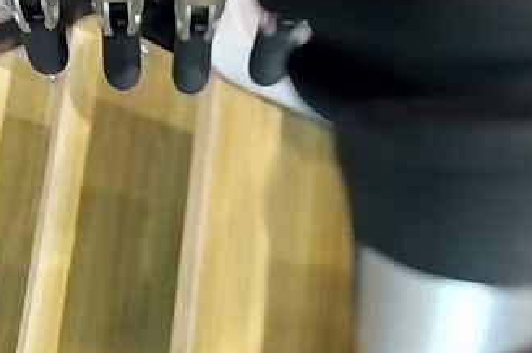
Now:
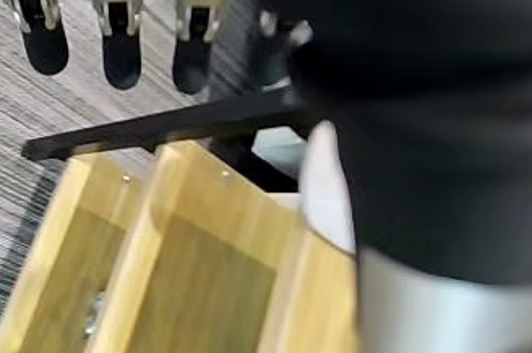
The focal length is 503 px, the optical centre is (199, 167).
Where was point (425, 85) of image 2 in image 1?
on the gripper
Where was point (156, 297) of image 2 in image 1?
[96, 185]
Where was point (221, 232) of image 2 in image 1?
[154, 111]
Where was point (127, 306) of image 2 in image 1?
[67, 199]
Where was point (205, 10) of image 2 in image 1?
on the gripper
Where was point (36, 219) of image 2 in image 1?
out of view
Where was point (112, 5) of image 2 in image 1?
on the gripper
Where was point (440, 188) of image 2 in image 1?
on the gripper
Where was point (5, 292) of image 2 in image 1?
out of view
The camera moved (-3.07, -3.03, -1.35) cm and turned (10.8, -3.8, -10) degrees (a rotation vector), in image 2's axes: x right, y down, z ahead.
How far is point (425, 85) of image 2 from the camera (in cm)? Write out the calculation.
Same point in image 1: it moves with the camera, so can't triangulate
Depth by eye: about 4.5 cm
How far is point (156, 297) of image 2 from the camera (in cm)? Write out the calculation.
Same point in image 1: (96, 185)
Lens distortion: small
With the camera's turn undone = (96, 185) rotated by (-10.8, 3.8, 10) degrees = (119, 265)
Shift in x = 119 - 156 = -37 px
Pixels from centre = 119 - 199 = -80 px
Depth = (focal length * move right - pixels from centre * move ahead) / shift = (503 * (-3.07) - (-80) * (-1.35)) / (-37) = (-1544.21 - 108) / (-37) = -1652.21 / (-37) = 44.7 cm
